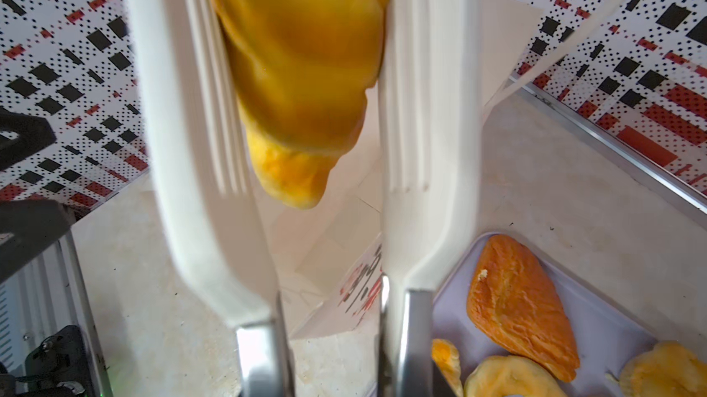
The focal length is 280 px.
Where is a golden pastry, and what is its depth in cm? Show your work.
Pixel: (516, 310)
Edge pixels: (505, 349), (549, 279)
Size in pixels = √((549 - 505)² + (349 - 279)²) = 83 px
Actual size ≈ 8.5 cm
Depth = focal length · actual size / size in pixels = 280 · 8.5 / 83 = 28.7 cm
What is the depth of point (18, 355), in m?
0.395
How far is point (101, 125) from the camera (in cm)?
45.8
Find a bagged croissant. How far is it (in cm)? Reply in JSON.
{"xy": [300, 0], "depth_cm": 6.4}
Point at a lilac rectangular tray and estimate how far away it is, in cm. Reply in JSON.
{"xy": [610, 338], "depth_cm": 30.6}
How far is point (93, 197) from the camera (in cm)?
53.0
